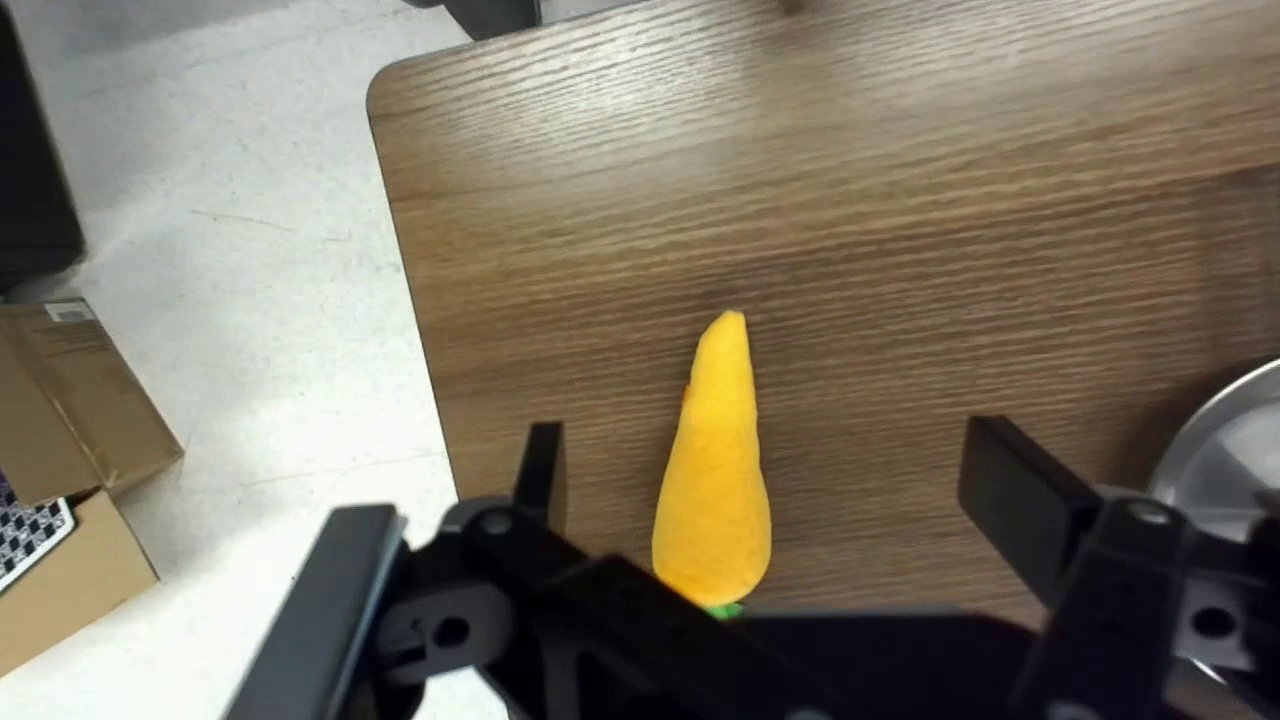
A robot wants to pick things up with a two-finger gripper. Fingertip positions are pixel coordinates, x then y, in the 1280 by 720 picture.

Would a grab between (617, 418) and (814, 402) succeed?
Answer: Yes

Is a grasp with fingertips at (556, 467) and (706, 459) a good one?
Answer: No

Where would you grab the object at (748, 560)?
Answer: [[640, 442], [791, 445]]

